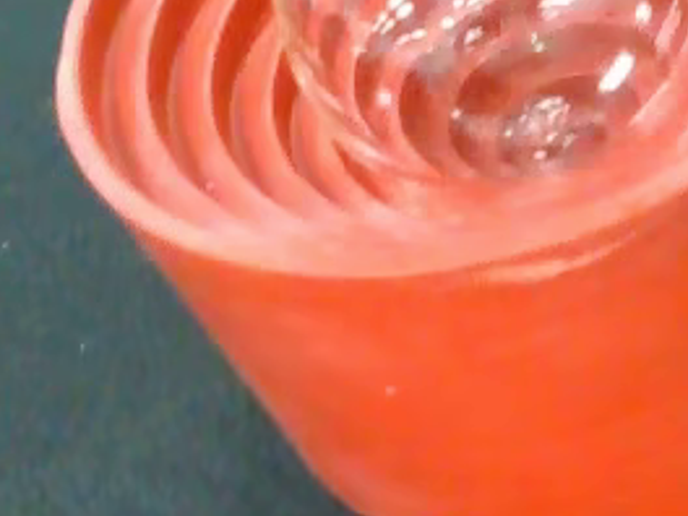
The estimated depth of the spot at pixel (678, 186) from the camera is 13 centimeters.
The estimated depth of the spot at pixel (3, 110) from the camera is 26 centimeters.
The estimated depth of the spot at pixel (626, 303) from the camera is 13 centimeters.
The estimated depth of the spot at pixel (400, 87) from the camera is 16 centimeters.
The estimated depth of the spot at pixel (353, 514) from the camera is 18 centimeters.
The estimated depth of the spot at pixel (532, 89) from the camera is 16 centimeters.
